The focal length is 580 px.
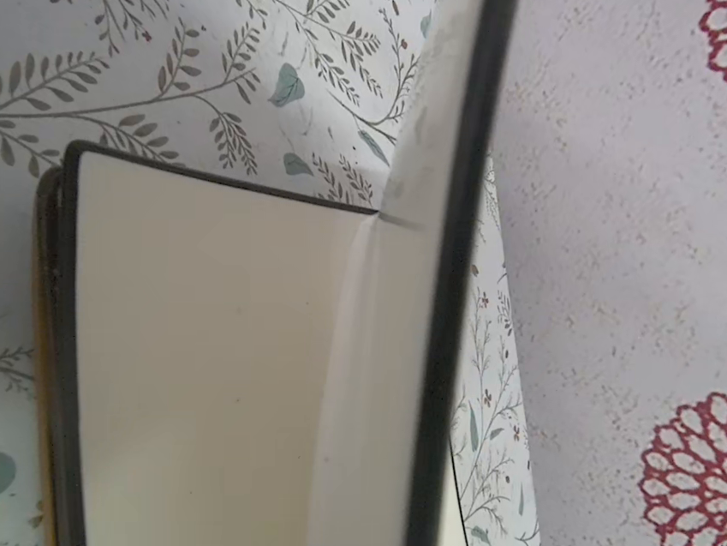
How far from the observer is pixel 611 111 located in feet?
1.774

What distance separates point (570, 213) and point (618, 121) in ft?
0.276

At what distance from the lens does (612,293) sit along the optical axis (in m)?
0.541

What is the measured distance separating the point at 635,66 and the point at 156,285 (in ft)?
1.630

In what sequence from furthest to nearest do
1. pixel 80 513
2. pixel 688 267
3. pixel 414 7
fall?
pixel 688 267
pixel 414 7
pixel 80 513

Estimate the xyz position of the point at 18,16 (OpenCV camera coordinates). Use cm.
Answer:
(-11.8, -8.1, 19.8)

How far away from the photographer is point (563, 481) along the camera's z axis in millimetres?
566

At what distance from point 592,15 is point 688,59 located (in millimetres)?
93

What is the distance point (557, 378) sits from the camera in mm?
568

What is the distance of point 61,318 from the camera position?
0.151m

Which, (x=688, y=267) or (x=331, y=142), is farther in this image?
(x=688, y=267)

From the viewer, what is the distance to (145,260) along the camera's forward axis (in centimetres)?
16.9

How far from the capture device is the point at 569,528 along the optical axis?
56.2 centimetres

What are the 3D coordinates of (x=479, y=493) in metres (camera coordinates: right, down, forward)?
(0.086, 0.157, 0.429)

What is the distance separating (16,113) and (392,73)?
265mm

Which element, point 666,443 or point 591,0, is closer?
point 666,443

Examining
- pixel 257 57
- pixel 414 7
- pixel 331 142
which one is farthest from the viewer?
pixel 414 7

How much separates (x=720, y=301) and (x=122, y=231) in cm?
49.5

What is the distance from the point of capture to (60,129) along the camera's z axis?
20.3cm

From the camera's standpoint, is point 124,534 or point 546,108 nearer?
point 124,534

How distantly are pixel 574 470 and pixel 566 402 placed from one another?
0.063 meters

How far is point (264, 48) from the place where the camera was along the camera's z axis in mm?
300

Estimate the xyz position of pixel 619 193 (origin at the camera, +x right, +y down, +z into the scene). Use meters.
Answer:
(0.230, -0.065, 0.537)
